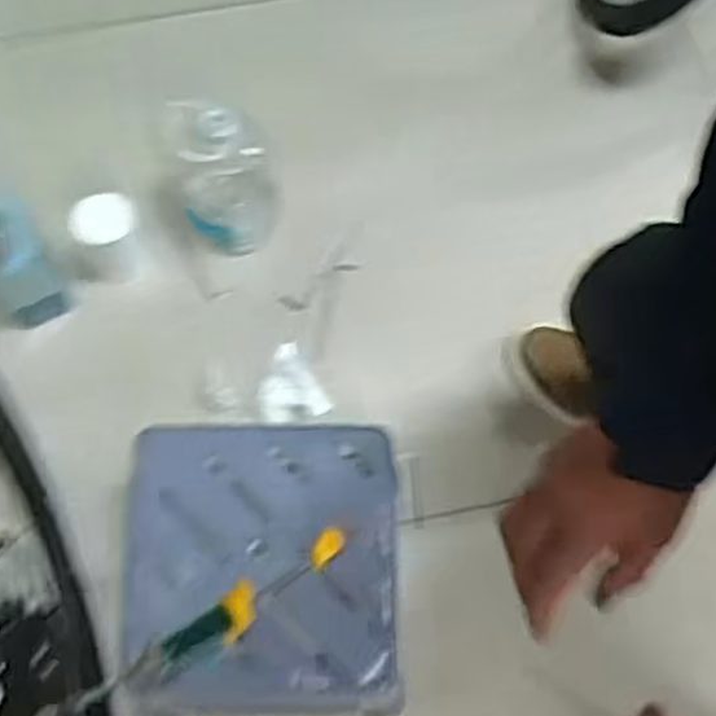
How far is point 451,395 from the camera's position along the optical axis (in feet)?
4.006

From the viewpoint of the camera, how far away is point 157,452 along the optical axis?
925 millimetres

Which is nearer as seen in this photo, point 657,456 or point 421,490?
point 657,456

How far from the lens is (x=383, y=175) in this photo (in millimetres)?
1302

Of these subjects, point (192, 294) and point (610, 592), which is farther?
point (192, 294)

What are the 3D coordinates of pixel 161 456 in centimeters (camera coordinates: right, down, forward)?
(-18.2, 9.1, 92.5)

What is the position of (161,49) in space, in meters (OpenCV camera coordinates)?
(-0.265, -0.416, 1.339)

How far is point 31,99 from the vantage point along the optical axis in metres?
1.255

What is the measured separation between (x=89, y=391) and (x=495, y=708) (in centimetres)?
61.3

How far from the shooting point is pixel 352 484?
944 mm

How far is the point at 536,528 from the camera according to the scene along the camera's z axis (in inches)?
22.83

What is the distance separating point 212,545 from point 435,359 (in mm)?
477

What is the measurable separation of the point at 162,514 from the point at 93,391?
35.2 centimetres

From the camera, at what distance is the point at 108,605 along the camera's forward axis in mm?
1175

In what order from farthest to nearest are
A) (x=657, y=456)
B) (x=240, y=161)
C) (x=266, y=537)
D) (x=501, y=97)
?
(x=501, y=97)
(x=240, y=161)
(x=266, y=537)
(x=657, y=456)

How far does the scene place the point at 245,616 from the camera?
818mm

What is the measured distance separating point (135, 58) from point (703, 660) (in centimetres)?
104.6

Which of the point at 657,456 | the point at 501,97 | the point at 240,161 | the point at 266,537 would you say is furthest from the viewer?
the point at 501,97

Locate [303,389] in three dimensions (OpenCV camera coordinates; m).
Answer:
(-0.067, 0.038, 1.222)

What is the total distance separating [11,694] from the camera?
759mm

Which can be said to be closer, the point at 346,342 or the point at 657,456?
the point at 657,456

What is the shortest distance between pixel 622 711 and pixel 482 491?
0.300m

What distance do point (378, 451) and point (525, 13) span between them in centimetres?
78.1
